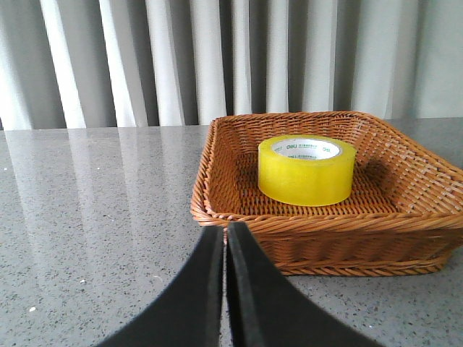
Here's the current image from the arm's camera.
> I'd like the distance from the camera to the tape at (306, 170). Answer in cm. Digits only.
37.6
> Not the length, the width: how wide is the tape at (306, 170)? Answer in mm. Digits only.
106
